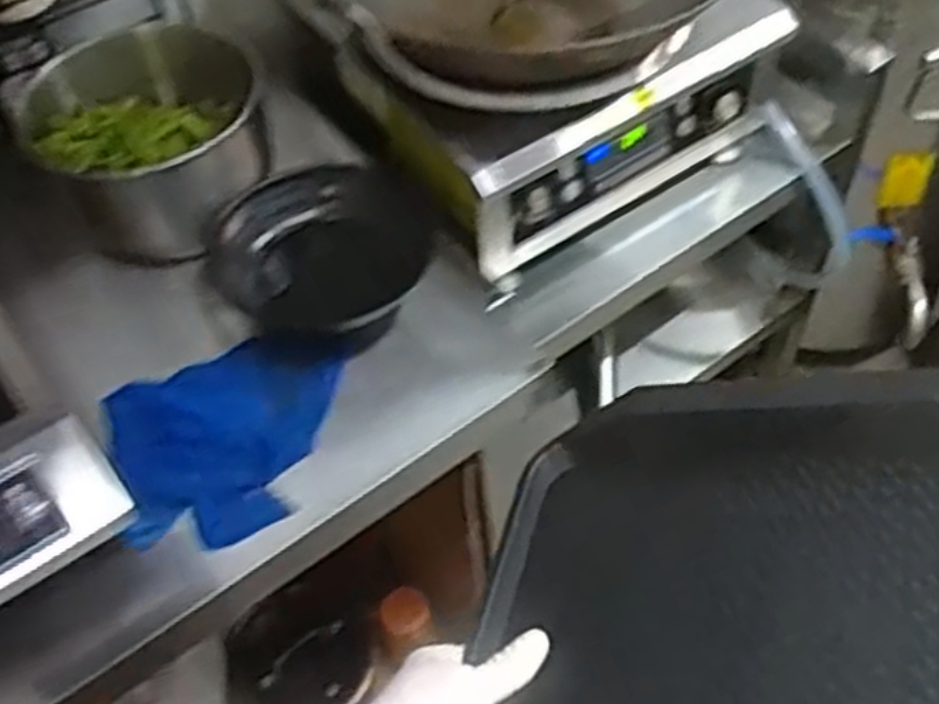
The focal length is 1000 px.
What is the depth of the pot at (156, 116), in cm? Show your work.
Edges: (15, 138), (270, 138)
Actual span ~ 23.1 cm
Span in pixels = 270 - 15 = 255 px
Depth = focal length * actual span / span in pixels = 1000 * 23.1 / 255 = 90.6 cm
